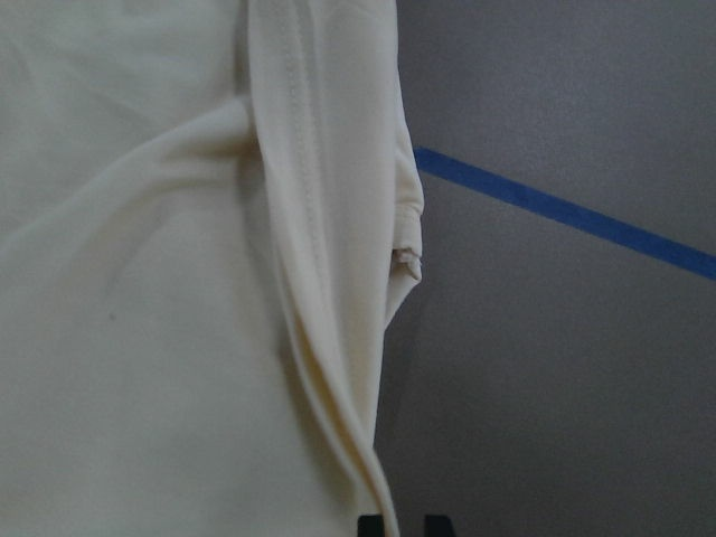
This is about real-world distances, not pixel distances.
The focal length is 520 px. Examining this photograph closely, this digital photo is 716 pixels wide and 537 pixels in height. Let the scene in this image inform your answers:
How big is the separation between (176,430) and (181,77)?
13.2 cm

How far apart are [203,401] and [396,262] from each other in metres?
0.085

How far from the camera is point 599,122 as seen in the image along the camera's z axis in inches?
8.79

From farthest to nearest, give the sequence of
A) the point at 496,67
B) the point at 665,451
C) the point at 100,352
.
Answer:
1. the point at 496,67
2. the point at 665,451
3. the point at 100,352

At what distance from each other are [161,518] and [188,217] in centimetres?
10.2

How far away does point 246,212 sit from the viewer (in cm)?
19.4

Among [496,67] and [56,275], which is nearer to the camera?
[56,275]

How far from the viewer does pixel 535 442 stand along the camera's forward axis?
19.3 cm

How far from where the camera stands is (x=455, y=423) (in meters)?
0.192

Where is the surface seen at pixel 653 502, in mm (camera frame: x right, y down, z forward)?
(110, 88, 193)

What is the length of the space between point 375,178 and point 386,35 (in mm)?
61

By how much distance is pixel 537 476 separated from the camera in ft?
0.625

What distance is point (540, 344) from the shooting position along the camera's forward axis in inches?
7.90

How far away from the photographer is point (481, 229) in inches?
8.20

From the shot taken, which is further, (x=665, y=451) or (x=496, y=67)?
(x=496, y=67)

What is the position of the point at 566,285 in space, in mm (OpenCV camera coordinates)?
(83, 8, 206)

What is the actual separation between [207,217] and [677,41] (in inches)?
8.86

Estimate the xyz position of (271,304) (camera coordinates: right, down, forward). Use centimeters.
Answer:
(-3.2, 1.4, 18.5)

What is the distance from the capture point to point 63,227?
0.185 m

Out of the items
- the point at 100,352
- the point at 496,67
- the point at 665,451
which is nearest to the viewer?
the point at 100,352

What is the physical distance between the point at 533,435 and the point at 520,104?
136 mm

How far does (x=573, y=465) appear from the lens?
19.3 cm

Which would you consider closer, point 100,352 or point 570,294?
point 100,352
